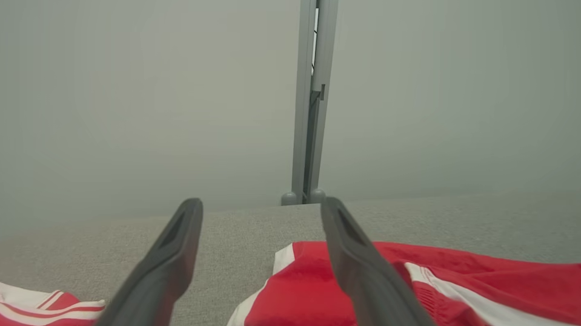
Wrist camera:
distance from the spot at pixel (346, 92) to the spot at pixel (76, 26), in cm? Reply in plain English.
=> The straight-line distance between the spot at pixel (346, 92) and the spot at pixel (76, 26) is 56.1 centimetres.
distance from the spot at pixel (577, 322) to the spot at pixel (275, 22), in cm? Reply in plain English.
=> The straight-line distance between the spot at pixel (577, 322) and the spot at pixel (275, 22) is 60.6 centimetres.
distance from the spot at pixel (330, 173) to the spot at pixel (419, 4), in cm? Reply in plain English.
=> The straight-line distance between the spot at pixel (330, 173) and the spot at pixel (419, 4) is 40.8 centimetres.
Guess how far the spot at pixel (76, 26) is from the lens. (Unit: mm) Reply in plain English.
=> The distance between the lens and the spot at pixel (76, 26) is 537 millimetres.
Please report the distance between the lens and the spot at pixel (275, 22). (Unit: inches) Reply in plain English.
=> The spot at pixel (275, 22) has a depth from the camera of 23.8 inches.
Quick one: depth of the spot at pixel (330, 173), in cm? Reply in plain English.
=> The depth of the spot at pixel (330, 173) is 77.7 centimetres.
